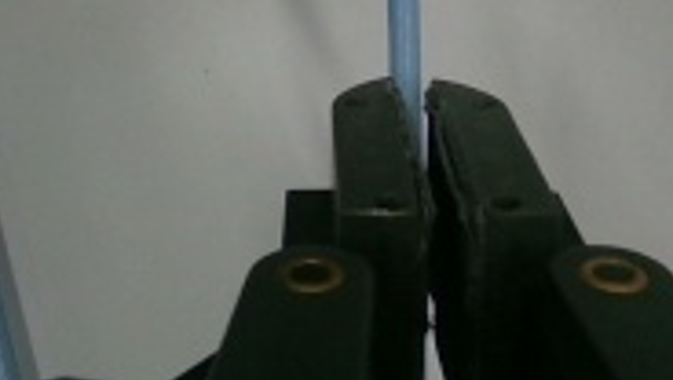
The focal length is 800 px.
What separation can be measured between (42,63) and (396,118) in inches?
3.67

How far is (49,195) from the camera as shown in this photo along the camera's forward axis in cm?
14.8

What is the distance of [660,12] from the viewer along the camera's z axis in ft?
0.519

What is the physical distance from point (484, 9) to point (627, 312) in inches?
4.14

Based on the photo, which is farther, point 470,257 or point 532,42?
point 532,42

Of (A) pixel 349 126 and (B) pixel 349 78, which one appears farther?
(B) pixel 349 78

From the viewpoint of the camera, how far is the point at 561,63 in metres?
0.156

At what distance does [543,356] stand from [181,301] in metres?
0.086

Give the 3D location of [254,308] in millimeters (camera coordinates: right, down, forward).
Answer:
(-7, 9, 65)

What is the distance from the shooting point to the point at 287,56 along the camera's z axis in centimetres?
15.5

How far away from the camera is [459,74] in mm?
155

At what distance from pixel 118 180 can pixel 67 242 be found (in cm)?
1.4

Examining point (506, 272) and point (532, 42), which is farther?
point (532, 42)

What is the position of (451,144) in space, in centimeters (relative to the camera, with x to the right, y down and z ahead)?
(1.2, -0.5, 8.6)

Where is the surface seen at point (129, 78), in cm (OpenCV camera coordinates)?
(-4.0, -2.2, 15.4)

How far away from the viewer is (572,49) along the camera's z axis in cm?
15.6

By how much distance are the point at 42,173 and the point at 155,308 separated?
3.4 centimetres

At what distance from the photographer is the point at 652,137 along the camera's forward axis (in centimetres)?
15.2

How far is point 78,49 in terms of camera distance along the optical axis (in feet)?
0.510

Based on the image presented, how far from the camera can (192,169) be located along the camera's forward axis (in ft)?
0.492
